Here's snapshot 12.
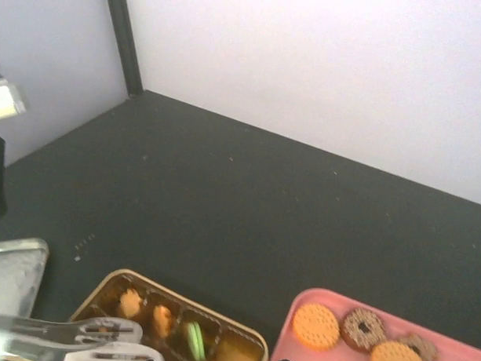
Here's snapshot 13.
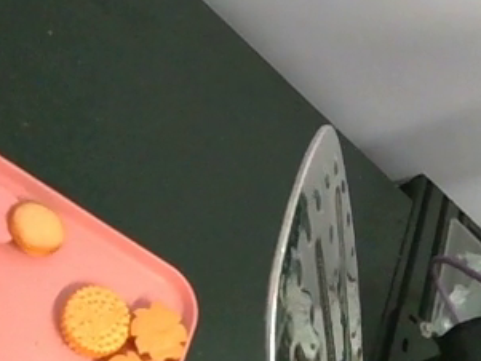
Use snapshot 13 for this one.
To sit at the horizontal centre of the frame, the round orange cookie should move right.
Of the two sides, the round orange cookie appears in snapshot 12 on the right.
